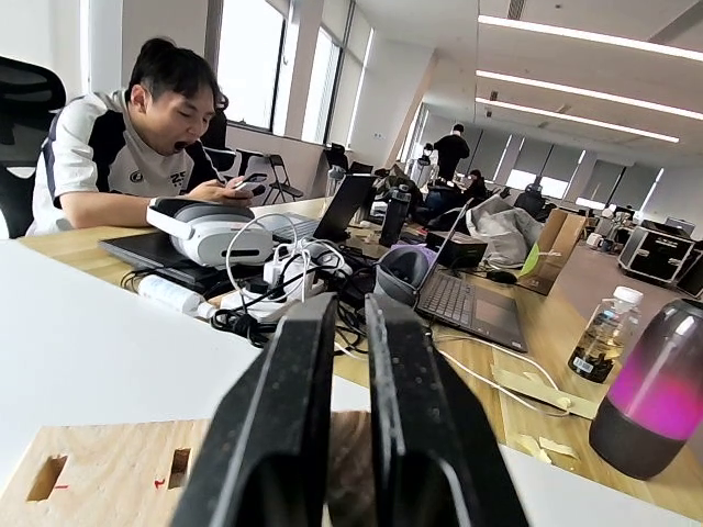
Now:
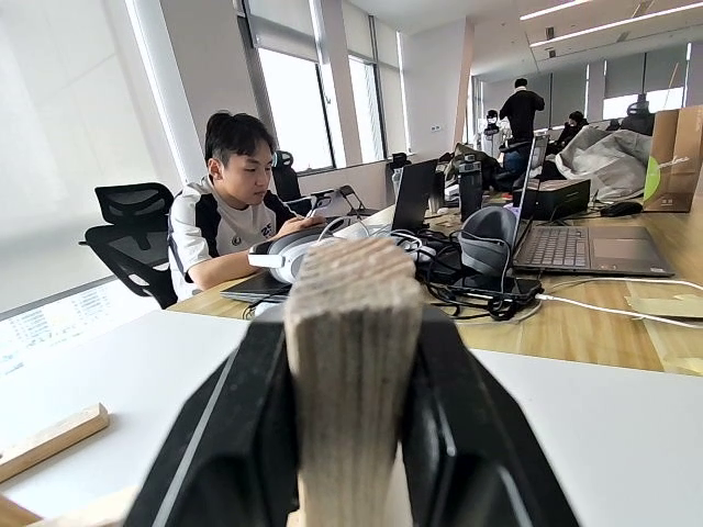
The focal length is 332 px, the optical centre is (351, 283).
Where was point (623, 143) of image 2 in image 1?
[518, 220]
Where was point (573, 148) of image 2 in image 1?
[482, 210]
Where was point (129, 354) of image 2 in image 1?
out of view
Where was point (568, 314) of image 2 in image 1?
hidden
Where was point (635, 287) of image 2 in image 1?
[497, 355]
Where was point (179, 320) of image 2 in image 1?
[31, 263]
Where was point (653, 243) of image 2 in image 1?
[517, 317]
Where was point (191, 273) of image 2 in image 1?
[64, 200]
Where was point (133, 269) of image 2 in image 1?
out of view
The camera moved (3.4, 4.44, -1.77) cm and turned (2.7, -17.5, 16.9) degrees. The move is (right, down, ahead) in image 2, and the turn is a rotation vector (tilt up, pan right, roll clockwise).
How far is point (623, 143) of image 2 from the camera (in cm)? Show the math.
Match in image 1: (518, 220)
Lens distortion: small
Without the rotation = (518, 220) rotated by (-2.7, 17.5, -16.9) degrees = (636, 151)
Parallax in x = 636 - 623 = 13 px
Pixels from centre = 636 - 351 = 285 px
Depth = (focal length · move right - pixels from centre · move ahead) / parallax = (332 · 3.4 - 285 · (-1.77)) / 13 = (1128.8 - (-504.45)) / 13 = 1633.25 / 13 = 125.6 cm
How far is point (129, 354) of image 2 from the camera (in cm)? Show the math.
Match in image 1: out of view, so can't triangulate
Estimated depth ≈ 57.6 cm
